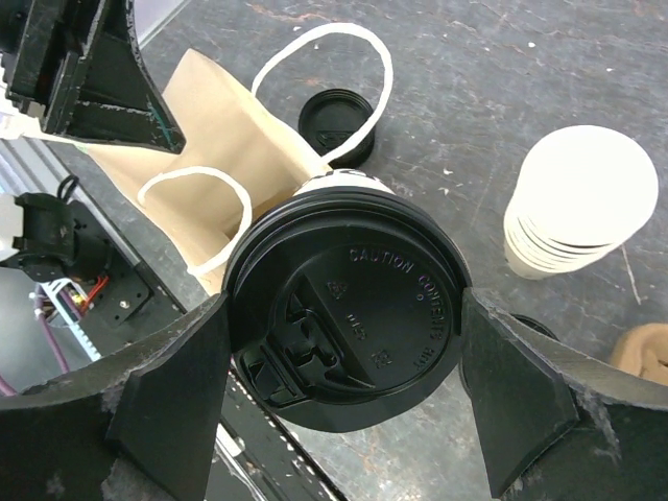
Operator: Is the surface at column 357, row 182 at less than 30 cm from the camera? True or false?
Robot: true
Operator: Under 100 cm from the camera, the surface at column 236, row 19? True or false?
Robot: true
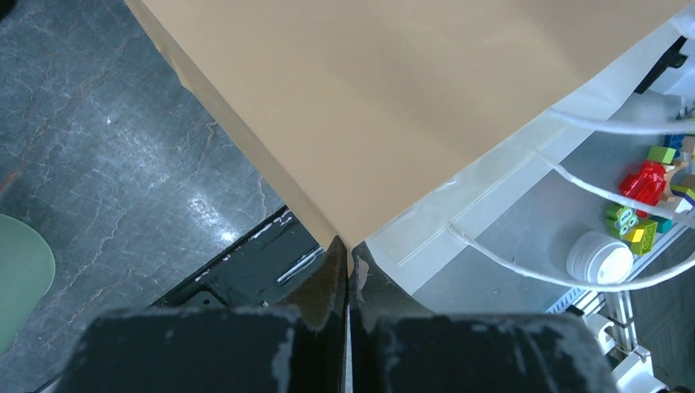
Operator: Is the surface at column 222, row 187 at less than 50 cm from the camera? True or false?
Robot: true
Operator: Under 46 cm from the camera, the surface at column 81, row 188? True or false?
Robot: true
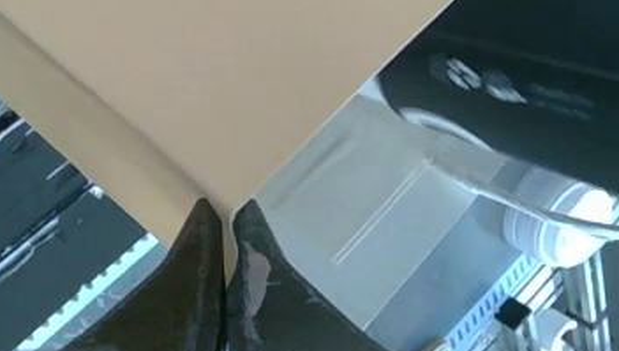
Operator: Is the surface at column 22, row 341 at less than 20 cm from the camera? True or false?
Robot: false
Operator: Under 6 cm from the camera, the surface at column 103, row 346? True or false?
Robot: false
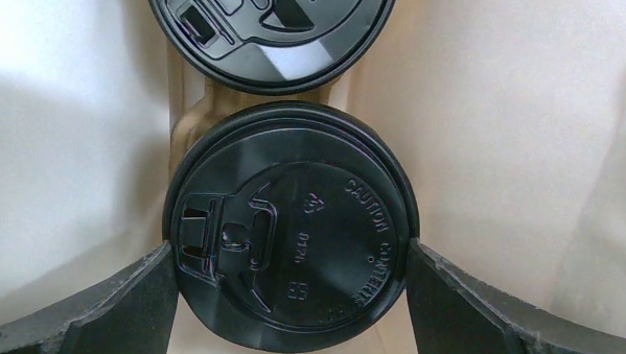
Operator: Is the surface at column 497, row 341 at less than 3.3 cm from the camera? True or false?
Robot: false
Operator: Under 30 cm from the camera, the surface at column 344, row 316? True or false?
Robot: true
